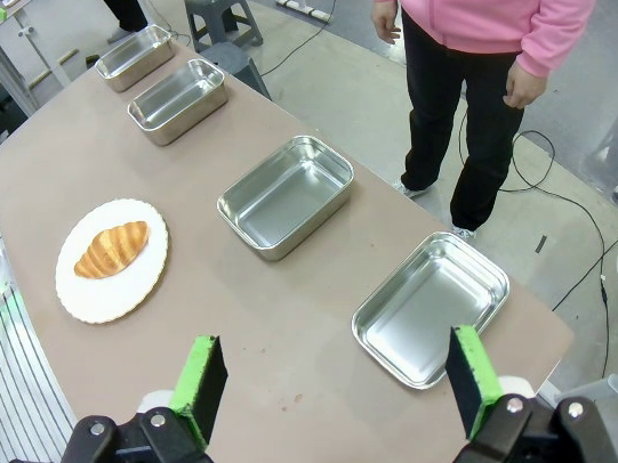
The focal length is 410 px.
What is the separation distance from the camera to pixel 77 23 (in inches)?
115.91

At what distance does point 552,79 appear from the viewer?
1.902 metres

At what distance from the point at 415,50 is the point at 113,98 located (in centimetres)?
77.2

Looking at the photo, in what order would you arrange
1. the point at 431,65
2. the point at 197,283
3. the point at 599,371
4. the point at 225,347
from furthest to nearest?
the point at 599,371 → the point at 431,65 → the point at 197,283 → the point at 225,347

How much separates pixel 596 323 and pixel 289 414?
4.539 ft

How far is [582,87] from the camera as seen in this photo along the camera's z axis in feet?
6.068

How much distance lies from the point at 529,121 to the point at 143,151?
1.789 m

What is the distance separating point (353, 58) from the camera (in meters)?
2.173

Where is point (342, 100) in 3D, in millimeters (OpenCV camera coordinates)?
(167, -665, 2016)

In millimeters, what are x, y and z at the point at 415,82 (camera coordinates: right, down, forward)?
(309, -435, 1119)

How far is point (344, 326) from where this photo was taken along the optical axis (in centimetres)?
52.4

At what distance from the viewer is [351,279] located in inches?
21.83

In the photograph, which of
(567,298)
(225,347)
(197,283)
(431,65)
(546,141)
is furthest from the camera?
(546,141)

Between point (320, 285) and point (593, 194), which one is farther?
point (593, 194)

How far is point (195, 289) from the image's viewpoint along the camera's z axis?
0.582 m

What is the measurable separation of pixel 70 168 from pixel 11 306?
37.0 centimetres

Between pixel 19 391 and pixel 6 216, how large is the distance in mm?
380

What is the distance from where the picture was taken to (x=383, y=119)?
75.26 inches

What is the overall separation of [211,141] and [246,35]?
1954mm

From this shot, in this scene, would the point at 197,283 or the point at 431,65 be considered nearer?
the point at 197,283

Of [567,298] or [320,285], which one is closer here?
[320,285]

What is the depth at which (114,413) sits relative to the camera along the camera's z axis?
0.501 meters

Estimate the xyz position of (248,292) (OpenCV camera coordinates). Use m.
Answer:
(-0.085, 0.086, 0.568)
